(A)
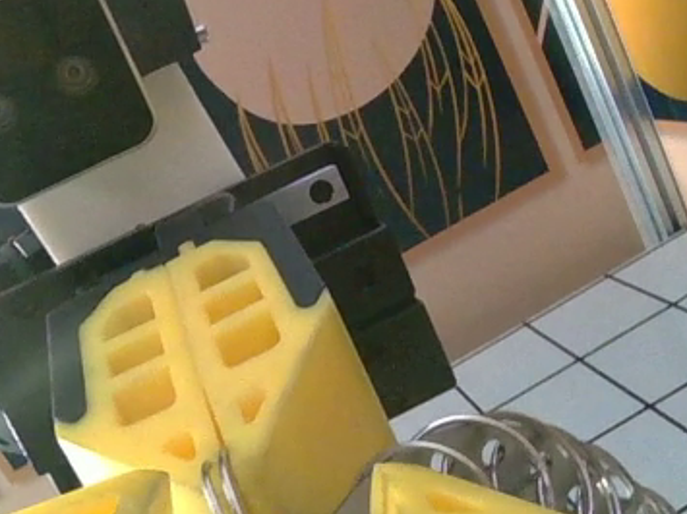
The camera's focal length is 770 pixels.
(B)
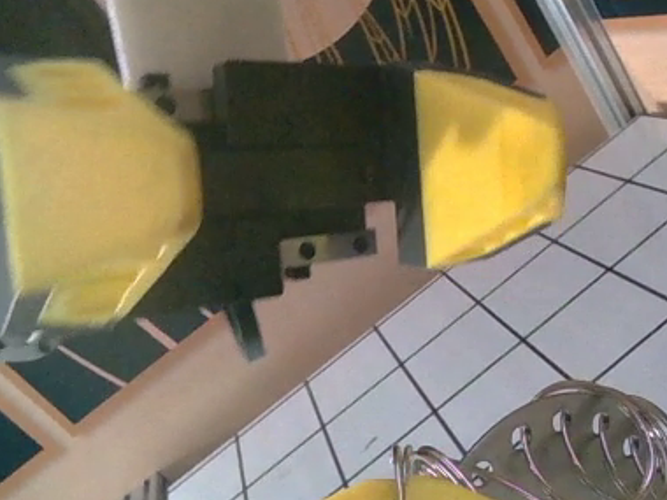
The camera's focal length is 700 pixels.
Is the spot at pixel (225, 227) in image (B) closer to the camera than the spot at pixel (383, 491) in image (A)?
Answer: Nope.
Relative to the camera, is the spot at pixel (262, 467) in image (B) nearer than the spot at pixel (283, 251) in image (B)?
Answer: Nope.
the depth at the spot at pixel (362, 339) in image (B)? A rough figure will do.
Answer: Roughly 79 centimeters.
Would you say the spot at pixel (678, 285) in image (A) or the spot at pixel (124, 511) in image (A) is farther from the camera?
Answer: The spot at pixel (678, 285) in image (A).
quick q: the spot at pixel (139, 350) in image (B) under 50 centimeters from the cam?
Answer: Nope.
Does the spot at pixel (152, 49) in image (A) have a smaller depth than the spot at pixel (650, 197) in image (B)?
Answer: Yep.
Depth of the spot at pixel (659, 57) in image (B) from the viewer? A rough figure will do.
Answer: Roughly 73 centimeters.
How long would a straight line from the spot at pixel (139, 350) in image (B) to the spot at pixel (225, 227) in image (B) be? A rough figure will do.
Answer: Roughly 66 centimeters.
